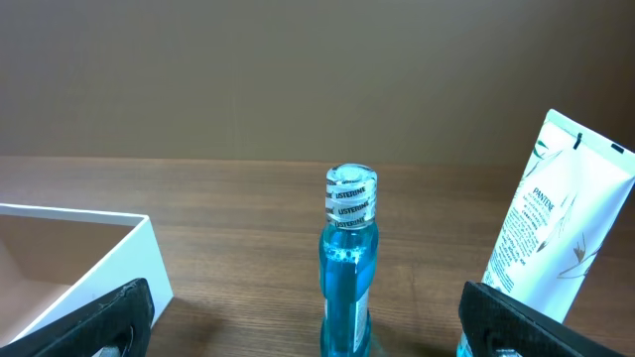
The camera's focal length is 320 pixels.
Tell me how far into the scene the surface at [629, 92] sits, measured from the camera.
Approximately 51.6 centimetres.
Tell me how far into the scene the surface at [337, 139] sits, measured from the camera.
Approximately 60.2 centimetres.
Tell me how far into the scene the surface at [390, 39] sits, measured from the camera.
Approximately 51.0 centimetres.
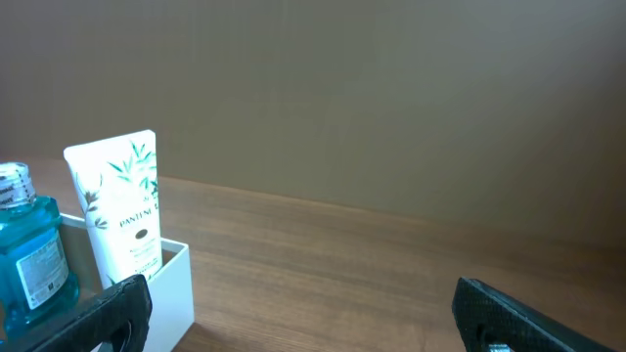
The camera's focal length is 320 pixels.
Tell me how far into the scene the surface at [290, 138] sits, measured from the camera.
Approximately 61.5 centimetres.
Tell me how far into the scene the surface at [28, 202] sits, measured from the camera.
Approximately 28.3 centimetres.
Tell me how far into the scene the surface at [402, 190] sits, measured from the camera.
Approximately 60.6 centimetres.
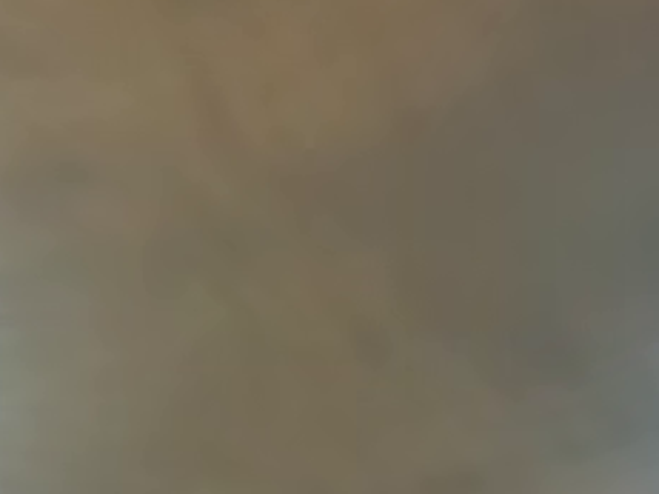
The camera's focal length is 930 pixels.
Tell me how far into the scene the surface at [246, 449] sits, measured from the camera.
Approximately 22.9 centimetres.
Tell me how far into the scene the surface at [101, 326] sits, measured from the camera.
Approximately 22.8 centimetres.
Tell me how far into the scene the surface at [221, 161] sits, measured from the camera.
Approximately 23.0 centimetres.
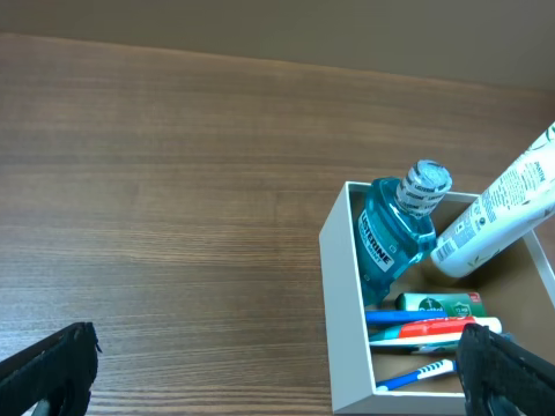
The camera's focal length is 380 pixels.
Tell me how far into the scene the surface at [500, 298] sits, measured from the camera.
Approximately 39.0 centimetres.
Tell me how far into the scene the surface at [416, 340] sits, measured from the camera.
Approximately 34.1 centimetres.
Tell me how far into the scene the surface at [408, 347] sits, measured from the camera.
Approximately 36.3 centimetres.
